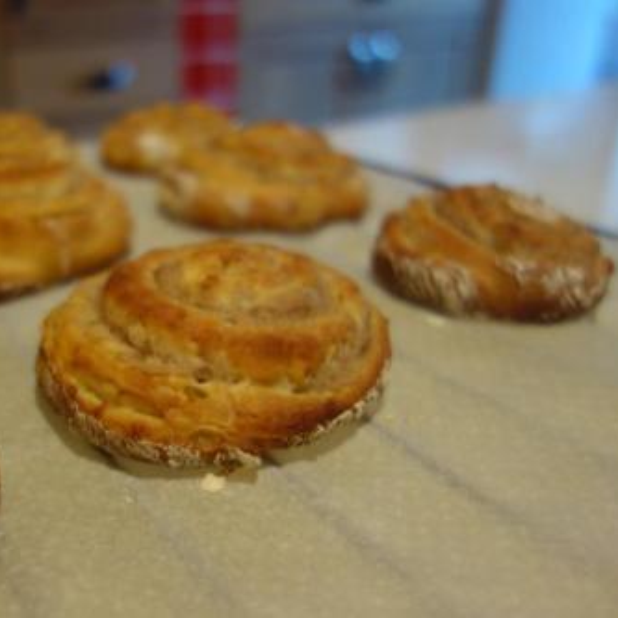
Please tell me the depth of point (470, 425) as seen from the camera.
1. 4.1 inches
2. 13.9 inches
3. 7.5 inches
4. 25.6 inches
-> 2
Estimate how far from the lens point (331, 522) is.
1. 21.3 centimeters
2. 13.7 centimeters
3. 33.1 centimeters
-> 3
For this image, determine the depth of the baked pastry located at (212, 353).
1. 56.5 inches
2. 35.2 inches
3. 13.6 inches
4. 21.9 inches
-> 3
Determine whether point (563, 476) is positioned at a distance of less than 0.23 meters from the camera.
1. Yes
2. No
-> 2
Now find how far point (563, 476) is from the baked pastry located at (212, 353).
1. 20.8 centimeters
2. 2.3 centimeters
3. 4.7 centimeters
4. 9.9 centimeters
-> 4
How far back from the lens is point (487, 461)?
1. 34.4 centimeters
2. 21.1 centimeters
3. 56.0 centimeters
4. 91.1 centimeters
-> 1
